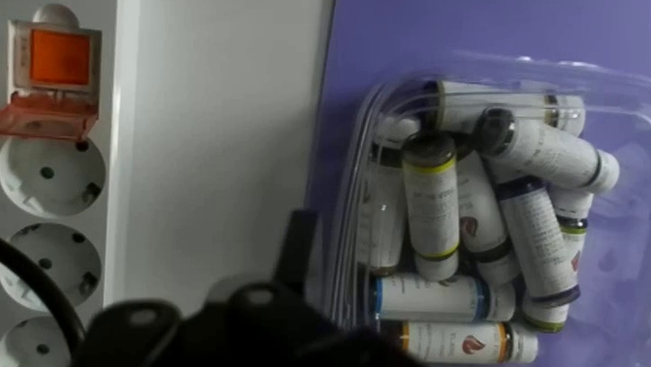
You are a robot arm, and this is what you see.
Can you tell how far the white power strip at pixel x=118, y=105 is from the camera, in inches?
10.8 inches
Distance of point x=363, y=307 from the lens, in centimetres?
33.1 centimetres
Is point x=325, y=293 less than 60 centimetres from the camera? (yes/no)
yes
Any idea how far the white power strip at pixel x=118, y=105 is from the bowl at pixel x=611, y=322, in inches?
11.1 inches
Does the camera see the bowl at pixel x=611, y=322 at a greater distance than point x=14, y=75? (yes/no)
yes
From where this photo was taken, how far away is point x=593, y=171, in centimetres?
30.2 centimetres
